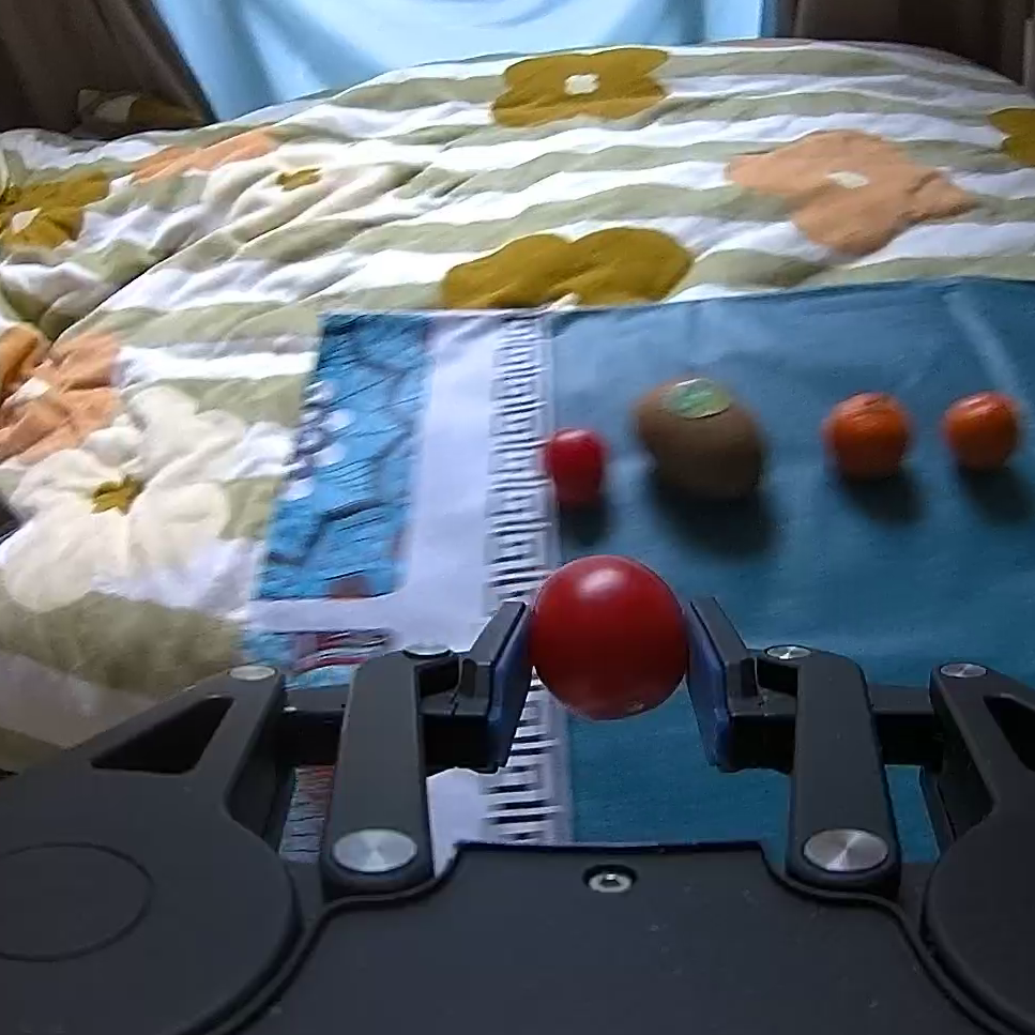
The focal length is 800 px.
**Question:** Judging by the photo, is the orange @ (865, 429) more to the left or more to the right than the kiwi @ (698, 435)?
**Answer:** Right.

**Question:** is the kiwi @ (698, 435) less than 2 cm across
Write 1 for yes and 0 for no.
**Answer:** 0

